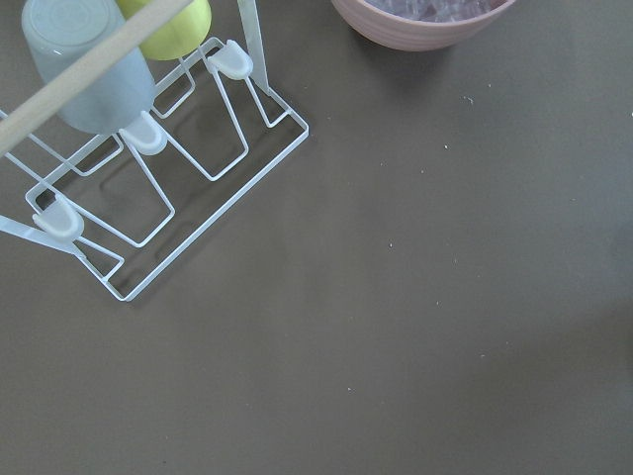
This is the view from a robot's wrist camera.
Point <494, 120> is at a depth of forty-five centimetres.
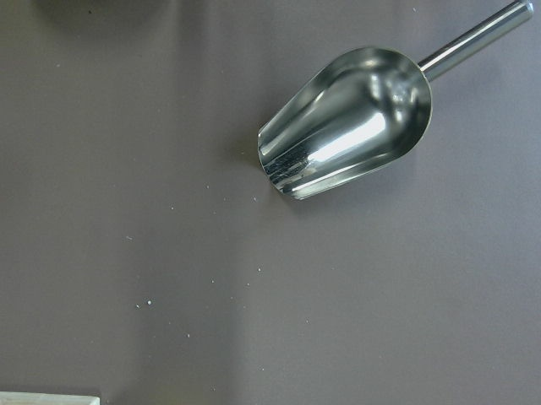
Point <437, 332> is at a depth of thirty-four centimetres.
